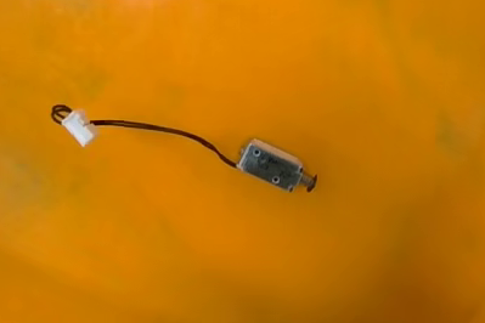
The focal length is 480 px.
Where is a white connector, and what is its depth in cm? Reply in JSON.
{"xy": [78, 125], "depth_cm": 16.7}
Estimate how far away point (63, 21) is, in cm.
15.7
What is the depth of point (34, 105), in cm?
16.5
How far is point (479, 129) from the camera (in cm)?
17.3
